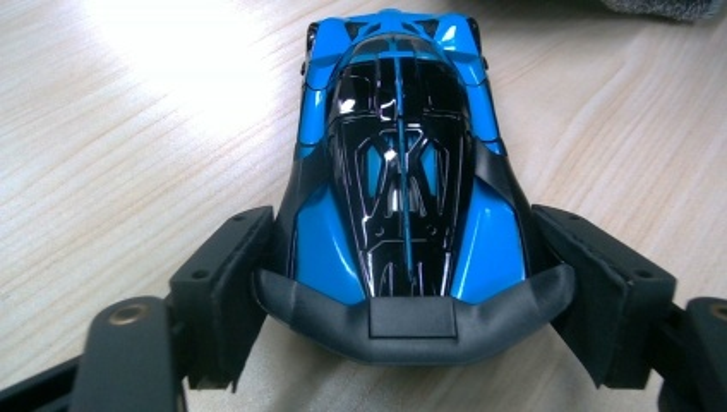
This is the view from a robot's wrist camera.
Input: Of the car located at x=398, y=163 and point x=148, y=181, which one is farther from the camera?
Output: The more distant is point x=148, y=181.
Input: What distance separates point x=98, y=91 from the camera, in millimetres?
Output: Roughly 169 mm from the viewpoint.
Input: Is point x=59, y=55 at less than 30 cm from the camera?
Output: Yes
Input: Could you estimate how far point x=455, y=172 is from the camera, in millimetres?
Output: It's about 98 mm away.
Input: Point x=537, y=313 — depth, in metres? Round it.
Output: The camera is 0.07 m from point x=537, y=313.
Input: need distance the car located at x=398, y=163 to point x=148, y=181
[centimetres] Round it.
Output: The distance is about 10 cm.
